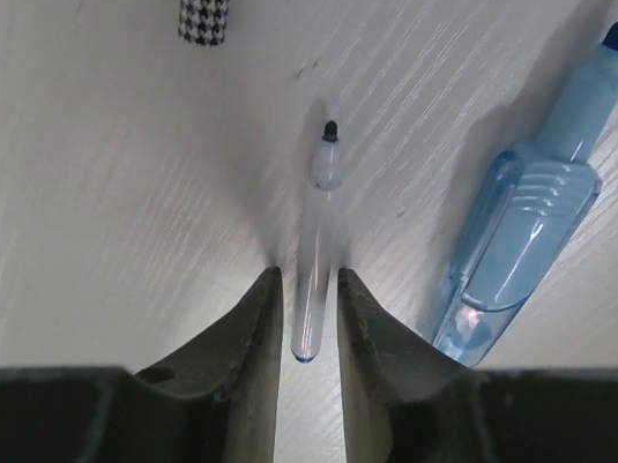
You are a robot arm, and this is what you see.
* **distance from camera to the spot at column 362, row 215:** 13.8 cm.
* **the spot at column 141, row 359 range from camera:** 18.2 cm.
* **depth excess of the spot at column 553, row 310 over the spot at column 452, row 188:** 3.3 cm.
* **distance from camera to the spot at column 72, row 119:** 11.8 cm.
* **the spot at column 58, row 136 camera range:** 12.2 cm.
* **sensor-to-spot at column 243, row 159 distance:** 12.6 cm.
